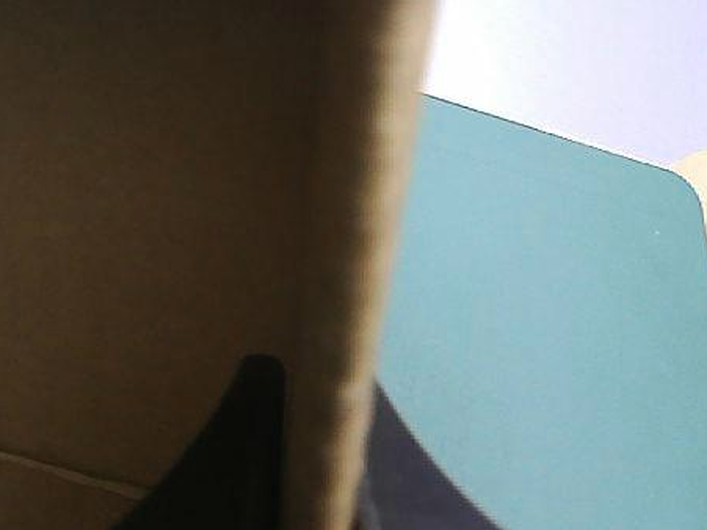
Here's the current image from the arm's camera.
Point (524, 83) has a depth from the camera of 702 millimeters.
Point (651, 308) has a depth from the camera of 634 millimeters.
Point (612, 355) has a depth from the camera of 599 millimeters.
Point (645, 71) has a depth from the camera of 768 millimeters.
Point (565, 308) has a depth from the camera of 604 millimeters.
